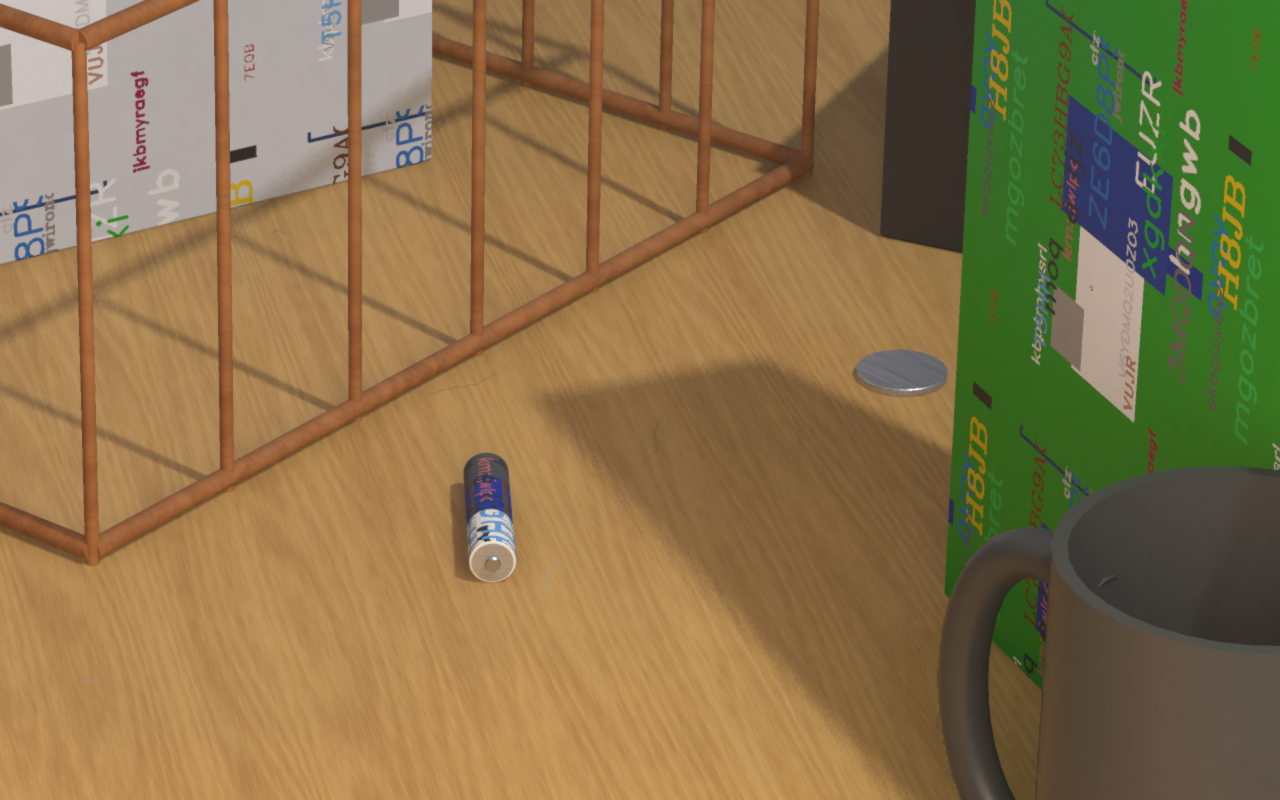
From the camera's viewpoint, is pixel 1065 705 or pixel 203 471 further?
pixel 203 471

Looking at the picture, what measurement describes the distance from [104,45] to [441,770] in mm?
281

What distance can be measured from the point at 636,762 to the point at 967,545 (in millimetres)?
100

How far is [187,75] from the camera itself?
53.53 inches

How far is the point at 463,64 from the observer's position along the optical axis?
147.3 centimetres

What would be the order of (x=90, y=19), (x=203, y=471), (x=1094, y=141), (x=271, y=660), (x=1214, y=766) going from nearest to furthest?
1. (x=1214, y=766)
2. (x=1094, y=141)
3. (x=271, y=660)
4. (x=203, y=471)
5. (x=90, y=19)

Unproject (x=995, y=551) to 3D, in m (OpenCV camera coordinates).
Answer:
(0.068, 0.029, 1.034)

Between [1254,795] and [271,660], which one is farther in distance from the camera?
[271,660]

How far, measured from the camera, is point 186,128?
1.37 meters

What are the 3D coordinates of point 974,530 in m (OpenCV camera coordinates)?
(0.073, 0.029, 1.187)

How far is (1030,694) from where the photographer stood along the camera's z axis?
1169 millimetres

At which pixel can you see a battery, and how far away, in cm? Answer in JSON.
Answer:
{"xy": [489, 517], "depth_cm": 121.4}

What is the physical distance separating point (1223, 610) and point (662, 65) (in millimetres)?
427

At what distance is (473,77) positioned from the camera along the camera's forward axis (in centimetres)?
127.9

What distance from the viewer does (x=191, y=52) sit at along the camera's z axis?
4.454 ft

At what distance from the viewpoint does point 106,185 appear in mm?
1359

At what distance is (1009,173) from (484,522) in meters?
0.15

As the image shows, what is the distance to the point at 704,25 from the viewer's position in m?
1.35
